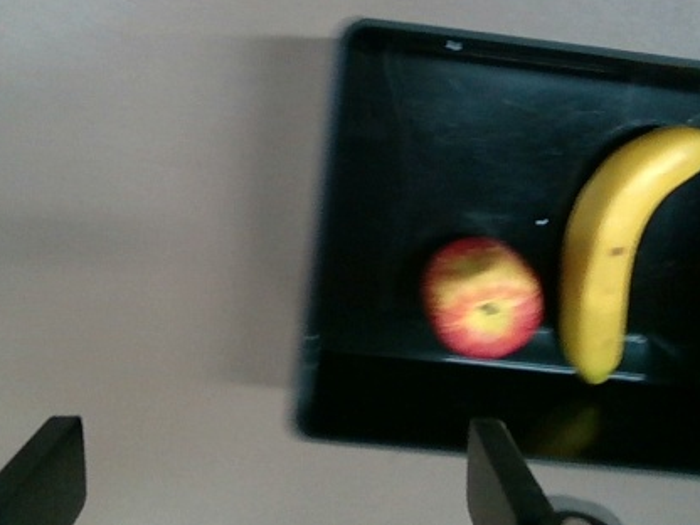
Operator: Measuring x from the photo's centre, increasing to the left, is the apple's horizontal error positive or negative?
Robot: negative
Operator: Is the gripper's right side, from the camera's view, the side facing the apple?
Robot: yes
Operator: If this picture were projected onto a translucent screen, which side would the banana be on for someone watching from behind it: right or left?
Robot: left
